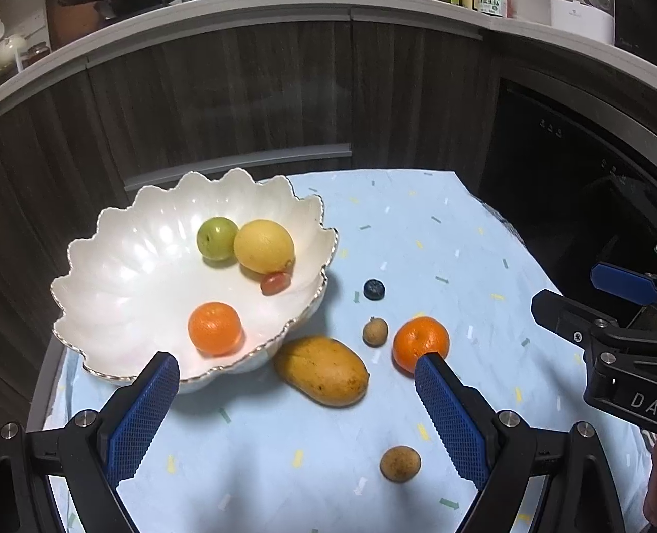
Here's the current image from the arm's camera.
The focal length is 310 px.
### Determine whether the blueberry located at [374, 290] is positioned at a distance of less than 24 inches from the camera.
yes

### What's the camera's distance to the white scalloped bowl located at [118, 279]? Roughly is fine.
29 centimetres

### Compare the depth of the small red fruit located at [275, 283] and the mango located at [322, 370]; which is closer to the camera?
the mango

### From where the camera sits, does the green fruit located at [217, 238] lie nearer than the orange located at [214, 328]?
no

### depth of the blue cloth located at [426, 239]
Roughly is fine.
37 centimetres

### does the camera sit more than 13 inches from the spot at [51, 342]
yes

